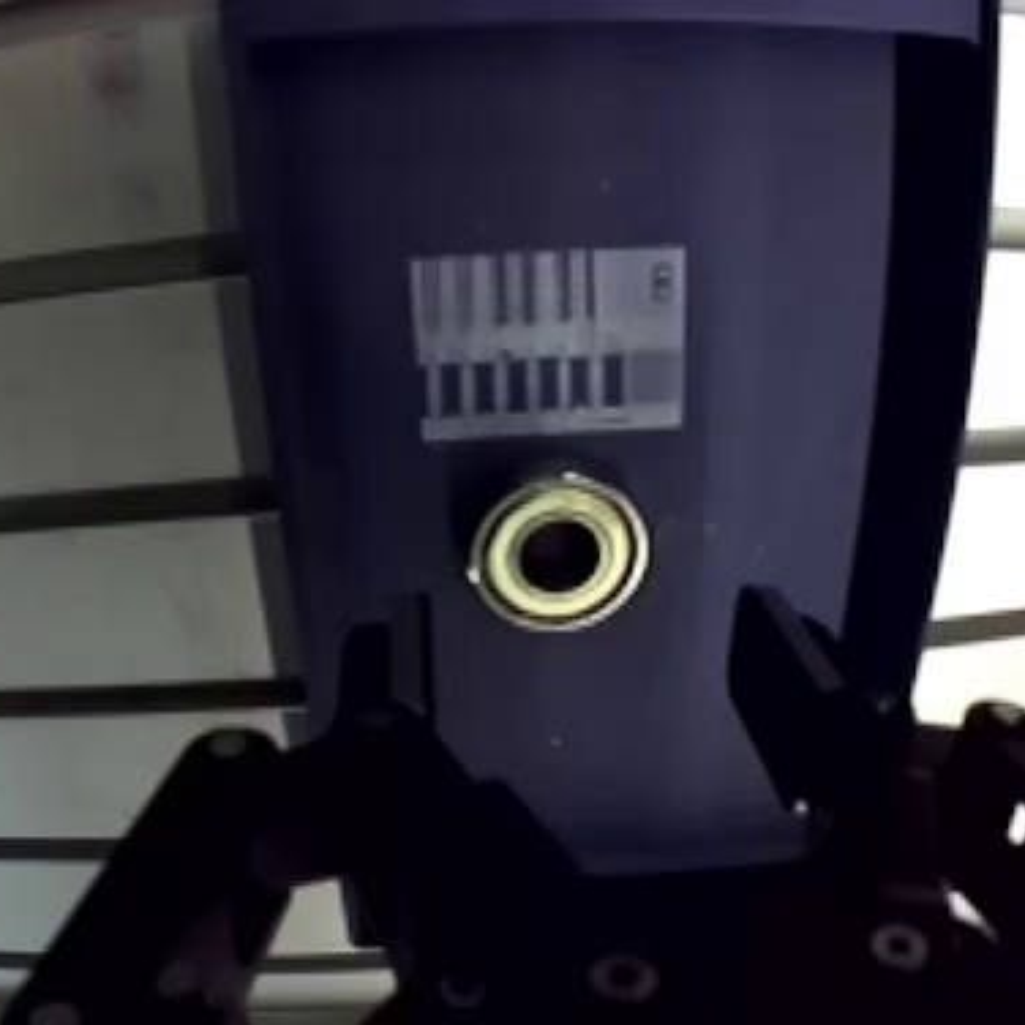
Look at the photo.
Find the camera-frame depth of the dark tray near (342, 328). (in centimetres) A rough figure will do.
19 cm.
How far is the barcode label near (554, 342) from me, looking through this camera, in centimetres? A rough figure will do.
19 cm.
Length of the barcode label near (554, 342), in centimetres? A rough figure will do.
5 cm.
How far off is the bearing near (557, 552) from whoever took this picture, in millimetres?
203 mm.
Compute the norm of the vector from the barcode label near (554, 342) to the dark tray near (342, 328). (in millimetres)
39 mm.
